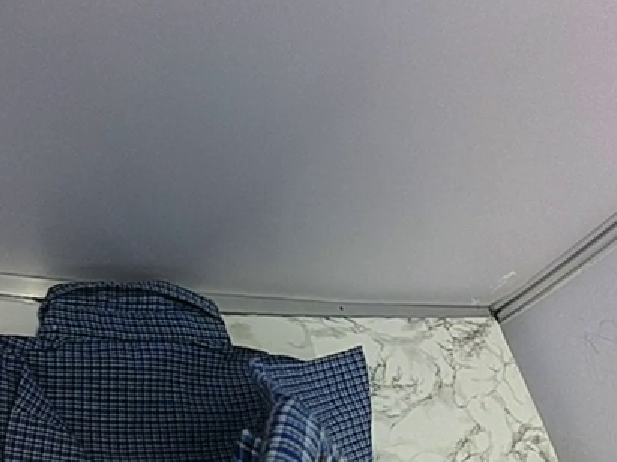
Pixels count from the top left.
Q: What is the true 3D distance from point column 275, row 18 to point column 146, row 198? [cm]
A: Straight line: 18 cm.
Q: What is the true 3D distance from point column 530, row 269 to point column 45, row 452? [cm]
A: Straight line: 75 cm.
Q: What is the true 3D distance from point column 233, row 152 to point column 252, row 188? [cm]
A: Straight line: 5 cm.
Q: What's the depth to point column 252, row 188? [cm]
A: The depth is 42 cm.
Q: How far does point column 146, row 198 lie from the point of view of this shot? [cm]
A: Around 39 cm.
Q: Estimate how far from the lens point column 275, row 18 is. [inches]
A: Depth: 11 in.
